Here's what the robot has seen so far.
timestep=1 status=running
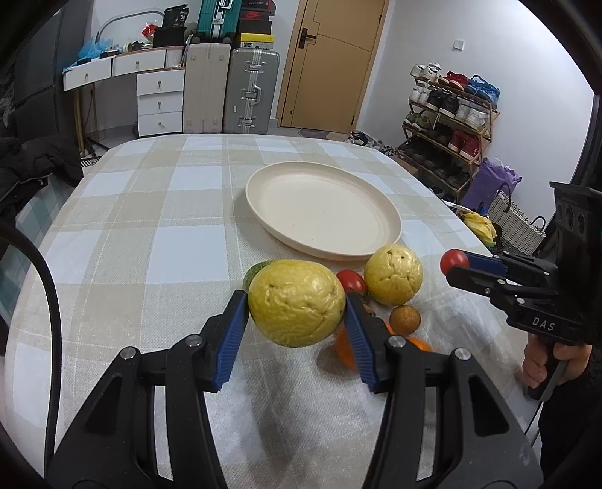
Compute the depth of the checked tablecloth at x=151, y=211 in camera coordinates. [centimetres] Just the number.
23.5

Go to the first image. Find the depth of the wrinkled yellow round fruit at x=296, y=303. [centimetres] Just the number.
10.0

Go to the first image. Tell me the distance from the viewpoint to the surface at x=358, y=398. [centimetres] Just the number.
13.1

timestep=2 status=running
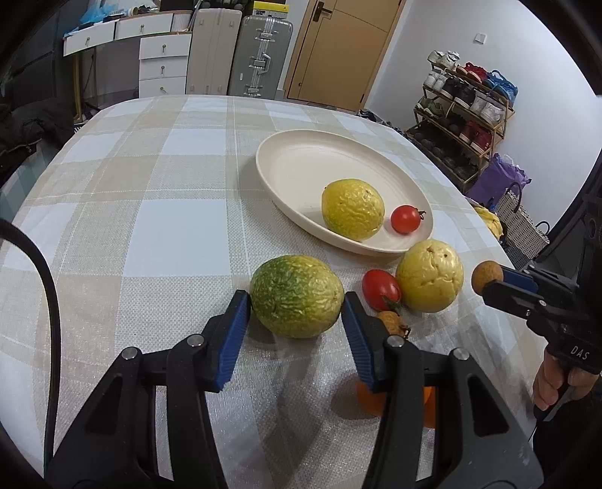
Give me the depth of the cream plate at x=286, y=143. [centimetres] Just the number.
25.4

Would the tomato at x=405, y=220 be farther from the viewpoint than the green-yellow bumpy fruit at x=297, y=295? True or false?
true

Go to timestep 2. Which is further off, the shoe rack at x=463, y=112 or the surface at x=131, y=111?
shoe rack at x=463, y=112

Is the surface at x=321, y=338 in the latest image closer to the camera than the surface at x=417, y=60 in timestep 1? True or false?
true

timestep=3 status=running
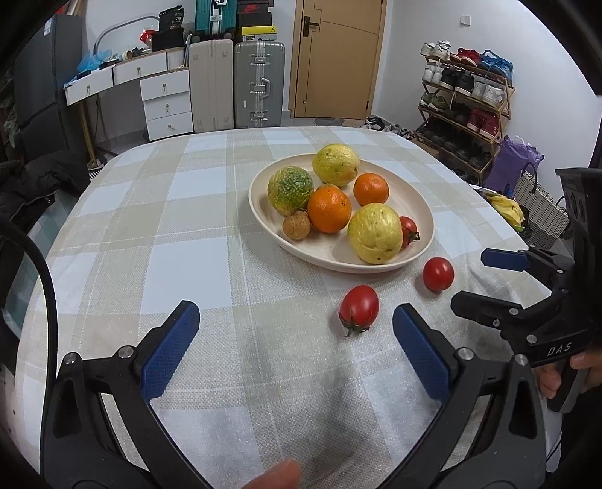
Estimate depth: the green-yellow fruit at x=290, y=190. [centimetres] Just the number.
20.5

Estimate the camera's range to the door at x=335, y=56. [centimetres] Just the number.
165.5

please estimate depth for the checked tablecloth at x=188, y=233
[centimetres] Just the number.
21.0

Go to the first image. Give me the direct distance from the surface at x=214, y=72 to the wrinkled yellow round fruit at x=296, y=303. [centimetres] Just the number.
164.6

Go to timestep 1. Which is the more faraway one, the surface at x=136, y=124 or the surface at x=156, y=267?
surface at x=136, y=124

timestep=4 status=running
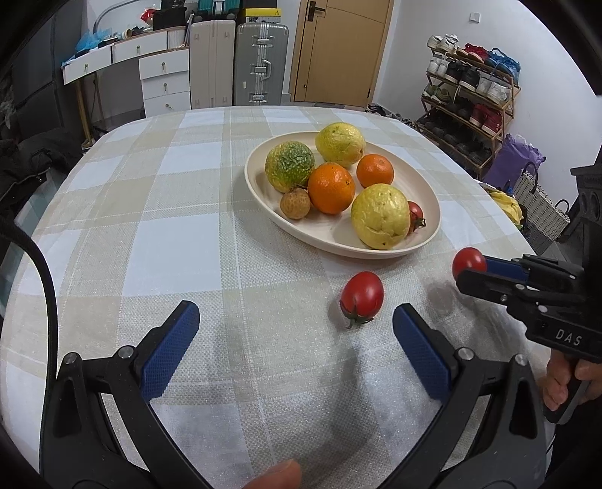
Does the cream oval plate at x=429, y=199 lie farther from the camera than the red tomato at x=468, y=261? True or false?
true

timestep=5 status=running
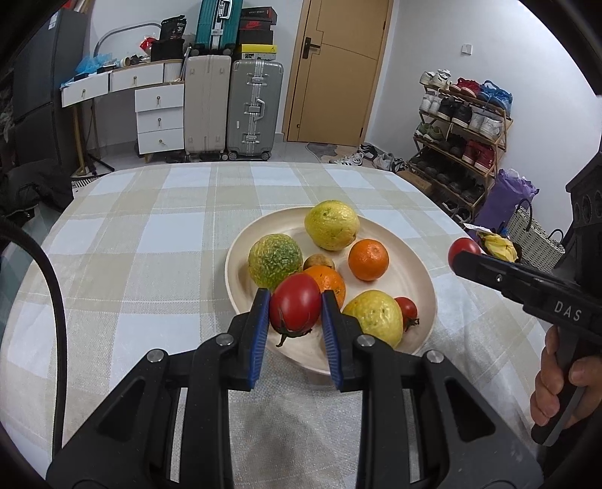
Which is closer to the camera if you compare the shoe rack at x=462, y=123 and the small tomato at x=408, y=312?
small tomato

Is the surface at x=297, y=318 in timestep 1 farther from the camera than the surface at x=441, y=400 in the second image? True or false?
true

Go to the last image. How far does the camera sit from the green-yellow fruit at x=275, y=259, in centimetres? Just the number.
17.1

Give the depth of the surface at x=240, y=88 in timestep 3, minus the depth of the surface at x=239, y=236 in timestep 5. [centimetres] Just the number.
108.5

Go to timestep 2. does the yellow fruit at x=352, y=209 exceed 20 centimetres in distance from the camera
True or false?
false

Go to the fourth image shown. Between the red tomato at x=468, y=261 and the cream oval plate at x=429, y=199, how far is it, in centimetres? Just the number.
10.3

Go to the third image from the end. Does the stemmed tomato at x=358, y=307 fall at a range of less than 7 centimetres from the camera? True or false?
false

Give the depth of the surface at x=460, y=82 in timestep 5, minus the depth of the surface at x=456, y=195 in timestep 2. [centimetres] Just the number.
58.6

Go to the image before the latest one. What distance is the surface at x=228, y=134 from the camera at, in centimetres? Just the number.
30.4

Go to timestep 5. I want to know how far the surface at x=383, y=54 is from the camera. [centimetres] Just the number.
164.6

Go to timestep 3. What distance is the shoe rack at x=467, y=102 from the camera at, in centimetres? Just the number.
102.1

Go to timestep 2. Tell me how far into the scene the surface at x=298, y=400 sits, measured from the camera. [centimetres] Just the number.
10.3

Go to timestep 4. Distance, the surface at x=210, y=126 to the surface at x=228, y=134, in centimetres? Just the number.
4.9

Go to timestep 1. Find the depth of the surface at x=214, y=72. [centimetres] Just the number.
118.6

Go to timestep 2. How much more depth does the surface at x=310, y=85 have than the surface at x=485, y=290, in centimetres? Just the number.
175.6

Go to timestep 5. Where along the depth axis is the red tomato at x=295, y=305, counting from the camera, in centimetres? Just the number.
10.7

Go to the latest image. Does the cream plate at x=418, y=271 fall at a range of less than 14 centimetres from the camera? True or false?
false

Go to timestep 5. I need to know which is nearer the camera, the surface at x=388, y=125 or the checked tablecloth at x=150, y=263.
checked tablecloth at x=150, y=263

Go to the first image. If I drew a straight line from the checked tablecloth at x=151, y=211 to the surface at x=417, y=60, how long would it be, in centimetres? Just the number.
224.9

